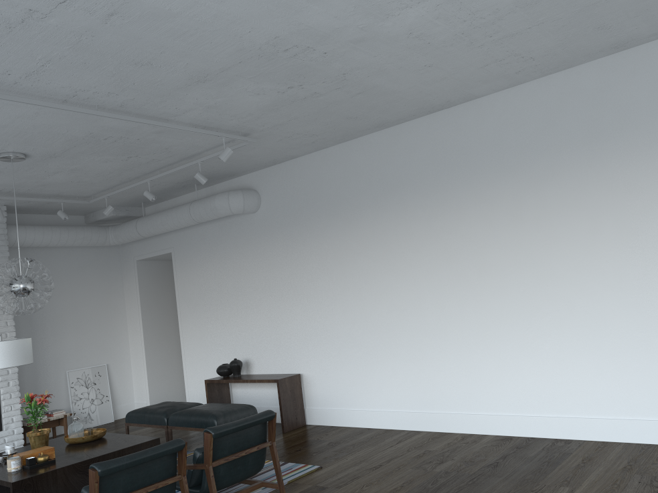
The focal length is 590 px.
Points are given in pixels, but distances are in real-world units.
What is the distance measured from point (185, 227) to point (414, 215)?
3.85 meters

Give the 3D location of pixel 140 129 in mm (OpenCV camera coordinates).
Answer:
(-1722, -1072, 5435)

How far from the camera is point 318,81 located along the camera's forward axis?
4.79 m

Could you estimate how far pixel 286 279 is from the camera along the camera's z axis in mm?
7372

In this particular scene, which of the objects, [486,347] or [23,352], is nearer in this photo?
[23,352]

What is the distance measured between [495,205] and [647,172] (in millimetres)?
1318

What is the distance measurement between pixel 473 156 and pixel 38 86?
3.81 m

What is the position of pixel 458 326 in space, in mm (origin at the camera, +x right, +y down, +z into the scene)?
(1290, 798, 5898)

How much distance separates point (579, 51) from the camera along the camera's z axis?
4829 millimetres

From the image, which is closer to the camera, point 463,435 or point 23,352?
point 23,352

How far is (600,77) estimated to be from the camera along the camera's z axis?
504 centimetres

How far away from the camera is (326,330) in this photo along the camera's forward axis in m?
6.97

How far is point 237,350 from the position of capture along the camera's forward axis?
26.1ft

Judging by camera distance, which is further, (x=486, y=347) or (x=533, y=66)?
(x=486, y=347)

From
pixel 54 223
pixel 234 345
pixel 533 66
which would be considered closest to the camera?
pixel 533 66

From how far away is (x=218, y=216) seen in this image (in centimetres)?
767

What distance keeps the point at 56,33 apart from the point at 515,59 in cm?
341

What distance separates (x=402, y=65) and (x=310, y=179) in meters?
2.65

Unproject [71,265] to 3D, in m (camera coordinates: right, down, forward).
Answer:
(-3.93, 0.29, 9.04)

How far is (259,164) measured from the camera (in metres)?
7.37

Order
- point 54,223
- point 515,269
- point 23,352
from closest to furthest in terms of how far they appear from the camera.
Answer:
1. point 23,352
2. point 515,269
3. point 54,223

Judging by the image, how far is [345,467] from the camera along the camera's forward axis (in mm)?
5183

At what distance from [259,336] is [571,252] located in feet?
13.4
